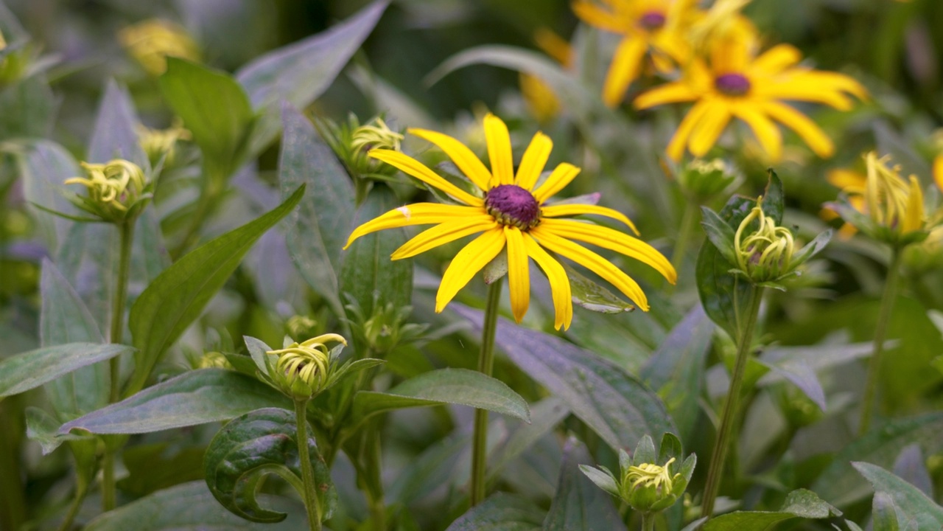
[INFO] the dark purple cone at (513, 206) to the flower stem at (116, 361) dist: 9.6 centimeters
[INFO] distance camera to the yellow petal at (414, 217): 27.8 centimeters
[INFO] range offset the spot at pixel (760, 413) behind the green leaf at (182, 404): 11.6 centimeters
